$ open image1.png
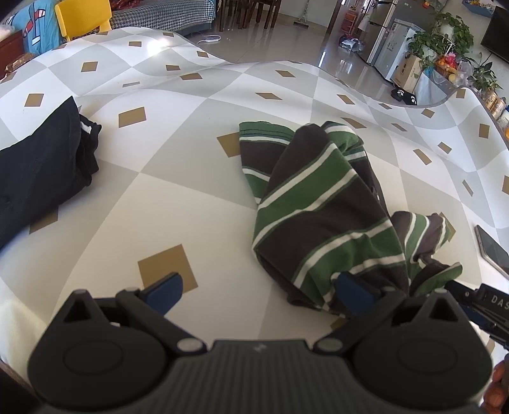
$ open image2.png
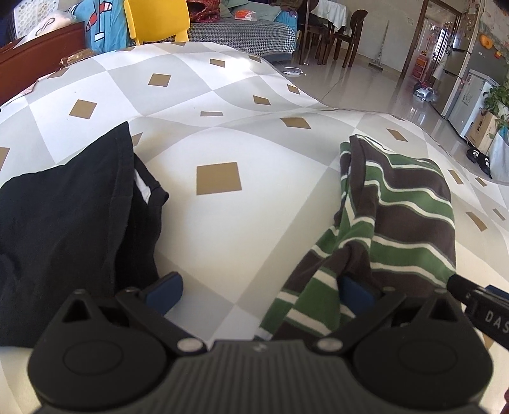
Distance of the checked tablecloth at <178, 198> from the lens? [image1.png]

23.1 centimetres

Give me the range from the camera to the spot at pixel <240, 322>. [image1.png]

17.2 centimetres

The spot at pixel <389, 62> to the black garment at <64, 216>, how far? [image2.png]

492.9 centimetres

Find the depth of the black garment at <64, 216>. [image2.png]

15.2 centimetres

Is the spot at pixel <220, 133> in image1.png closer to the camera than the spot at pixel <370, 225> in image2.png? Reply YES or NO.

NO

